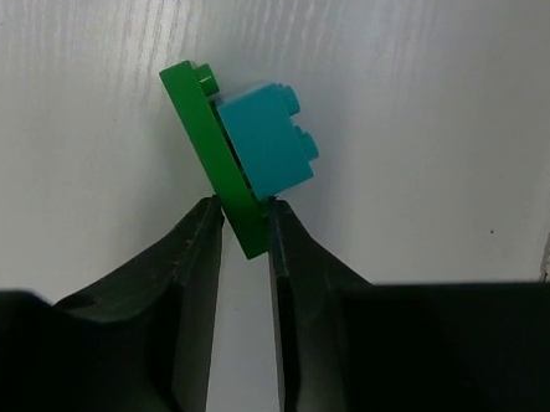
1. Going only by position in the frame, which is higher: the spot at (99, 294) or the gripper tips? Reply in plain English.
The gripper tips are higher in the frame.
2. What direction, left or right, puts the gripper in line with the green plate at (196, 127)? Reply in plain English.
To line up with the green plate at (196, 127), the gripper must shift left.
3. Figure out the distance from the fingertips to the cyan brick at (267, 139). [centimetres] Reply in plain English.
The straight-line distance between the gripper tips and the cyan brick at (267, 139) is 2.3 centimetres.
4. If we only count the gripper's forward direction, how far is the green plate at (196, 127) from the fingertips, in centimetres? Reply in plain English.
Along the gripper's pointing direction, the green plate at (196, 127) lies ahead of the fingertips by 1.8 centimetres.
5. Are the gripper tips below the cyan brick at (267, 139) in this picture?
Yes.
